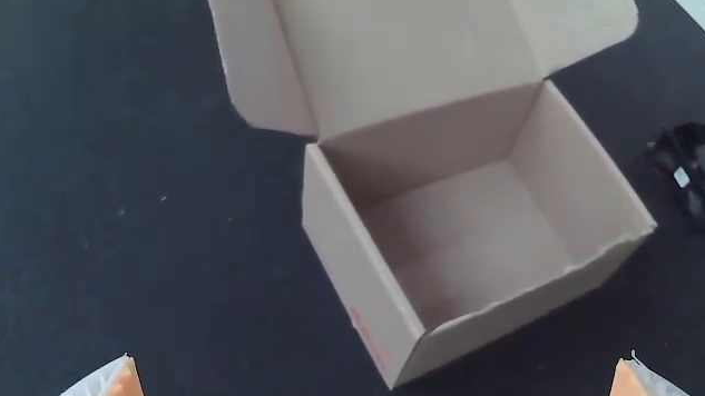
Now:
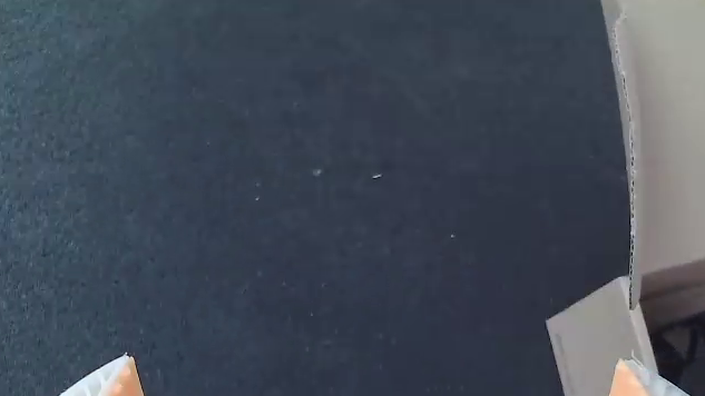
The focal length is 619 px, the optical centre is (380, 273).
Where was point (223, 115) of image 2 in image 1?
[48, 199]
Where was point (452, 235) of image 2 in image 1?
[229, 218]
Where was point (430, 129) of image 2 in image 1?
[193, 152]
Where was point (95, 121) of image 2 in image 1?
out of view
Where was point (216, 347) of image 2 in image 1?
[87, 357]
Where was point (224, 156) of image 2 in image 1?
[56, 226]
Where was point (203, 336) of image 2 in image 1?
[76, 353]
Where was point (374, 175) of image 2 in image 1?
[161, 199]
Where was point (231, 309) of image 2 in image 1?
[89, 327]
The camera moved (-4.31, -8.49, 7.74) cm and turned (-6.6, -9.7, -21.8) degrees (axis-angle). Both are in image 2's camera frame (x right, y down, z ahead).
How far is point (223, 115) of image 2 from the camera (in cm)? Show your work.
Match in image 1: (48, 199)
Lens distortion: too large to triangulate
Depth by eye ≈ 33.2 cm
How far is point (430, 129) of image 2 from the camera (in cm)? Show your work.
Match in image 1: (193, 152)
Lens distortion: too large to triangulate
Depth by eye ≈ 34.6 cm
